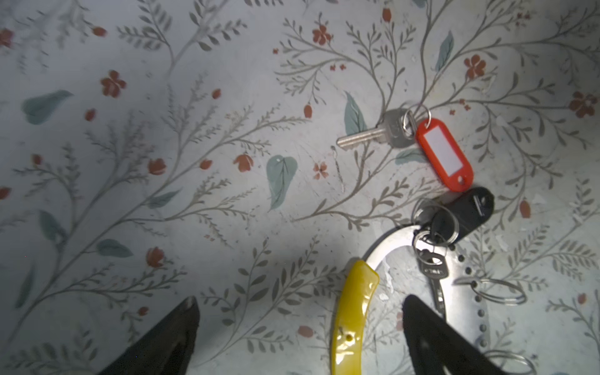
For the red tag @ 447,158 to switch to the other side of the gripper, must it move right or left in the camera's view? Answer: Left.
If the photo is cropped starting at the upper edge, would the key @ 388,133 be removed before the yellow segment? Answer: Yes.
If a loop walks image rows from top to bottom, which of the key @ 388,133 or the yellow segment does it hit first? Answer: The key.
